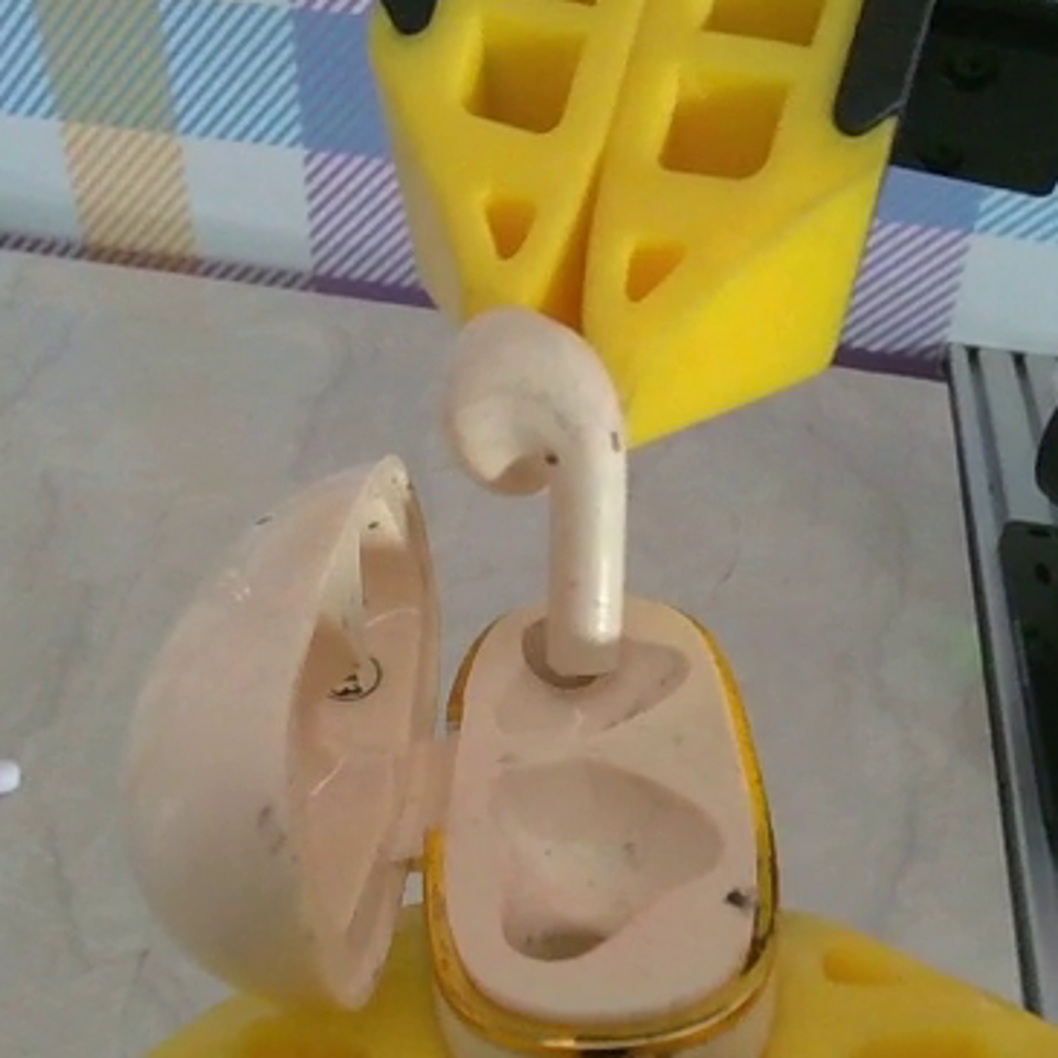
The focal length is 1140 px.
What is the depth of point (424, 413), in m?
0.64
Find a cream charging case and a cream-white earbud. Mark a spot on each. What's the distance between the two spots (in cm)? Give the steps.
Cream charging case: pixel (581, 865), depth ≈ 7.5 cm
Cream-white earbud: pixel (537, 430), depth ≈ 9.0 cm
Offset in the image plane ≈ 3.1 cm
Depth offset = 9.0 − 7.5 = 1.5 cm
Total distance = √(offset in the image plane² + depth offset²) = √(3.1² + 1.5²) = 3.4 cm
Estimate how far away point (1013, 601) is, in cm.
52.6
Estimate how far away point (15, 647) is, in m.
0.47
